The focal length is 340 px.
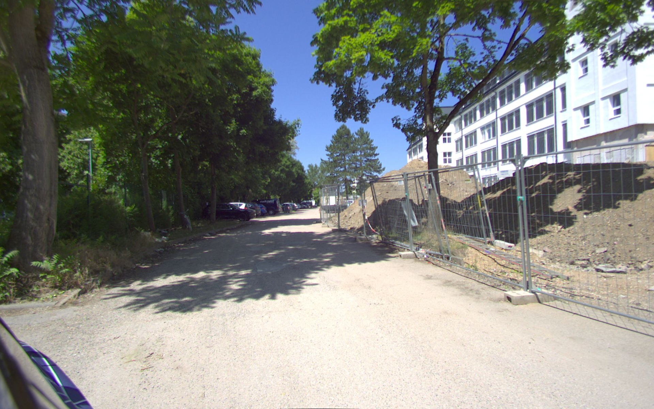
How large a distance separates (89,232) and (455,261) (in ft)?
27.6

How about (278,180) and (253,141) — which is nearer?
(253,141)

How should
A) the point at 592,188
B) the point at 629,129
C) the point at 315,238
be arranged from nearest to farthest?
the point at 592,188 < the point at 315,238 < the point at 629,129

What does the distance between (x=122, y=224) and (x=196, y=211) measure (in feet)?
62.9

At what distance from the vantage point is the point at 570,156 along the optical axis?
116 ft

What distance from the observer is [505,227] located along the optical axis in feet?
33.1

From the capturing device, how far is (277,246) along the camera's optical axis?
1088 cm

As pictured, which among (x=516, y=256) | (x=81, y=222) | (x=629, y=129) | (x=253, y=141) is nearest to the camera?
(x=516, y=256)

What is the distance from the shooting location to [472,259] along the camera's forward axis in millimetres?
7292

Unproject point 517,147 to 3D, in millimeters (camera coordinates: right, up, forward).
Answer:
(26445, 7287, 45976)

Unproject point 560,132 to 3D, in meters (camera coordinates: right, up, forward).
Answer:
(25.88, 7.47, 36.81)

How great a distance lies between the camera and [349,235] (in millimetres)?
13472

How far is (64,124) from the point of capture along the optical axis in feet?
25.5

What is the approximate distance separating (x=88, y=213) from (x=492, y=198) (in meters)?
12.5

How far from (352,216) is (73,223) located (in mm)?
14736

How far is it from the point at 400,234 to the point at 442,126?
11.9 ft

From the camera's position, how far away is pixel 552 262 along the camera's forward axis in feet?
23.6

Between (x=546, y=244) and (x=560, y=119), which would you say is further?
(x=560, y=119)

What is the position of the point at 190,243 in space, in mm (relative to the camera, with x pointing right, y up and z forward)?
(-4802, -1421, 12379)

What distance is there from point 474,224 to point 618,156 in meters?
22.9

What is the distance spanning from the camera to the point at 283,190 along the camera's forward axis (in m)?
61.6

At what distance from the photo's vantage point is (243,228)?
19.7m

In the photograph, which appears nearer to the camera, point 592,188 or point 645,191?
point 645,191
